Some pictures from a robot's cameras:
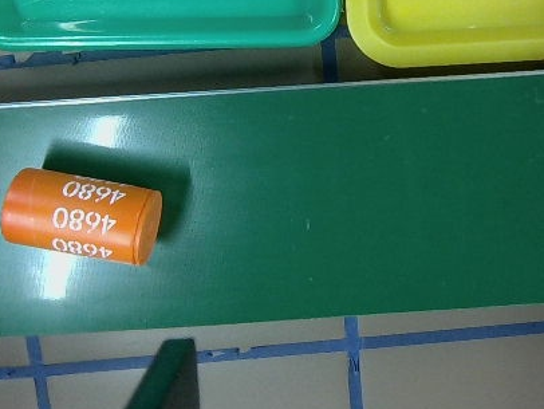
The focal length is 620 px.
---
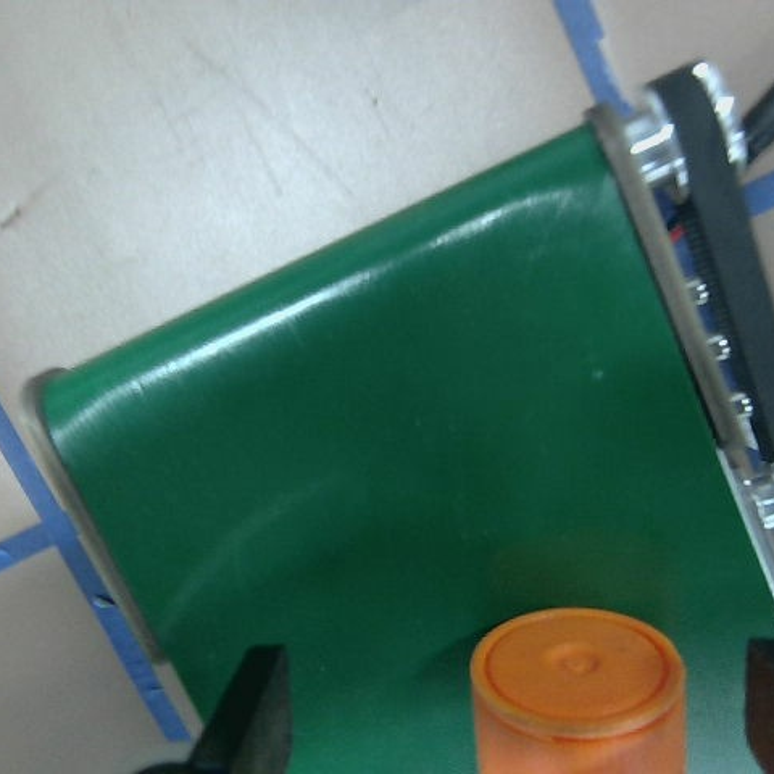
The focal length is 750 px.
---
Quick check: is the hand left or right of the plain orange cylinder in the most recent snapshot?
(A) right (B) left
(B) left
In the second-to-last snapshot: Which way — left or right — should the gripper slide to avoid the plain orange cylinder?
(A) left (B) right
(B) right
